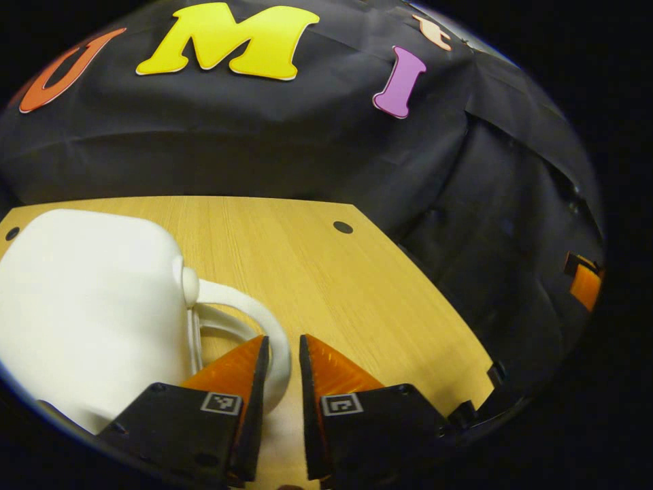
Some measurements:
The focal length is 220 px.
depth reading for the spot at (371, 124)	46.8 centimeters
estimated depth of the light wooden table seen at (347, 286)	38.3 centimeters
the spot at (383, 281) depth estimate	43.4 centimeters
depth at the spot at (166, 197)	36.9 centimeters
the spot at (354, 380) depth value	8.2 centimeters
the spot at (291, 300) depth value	31.0 centimeters
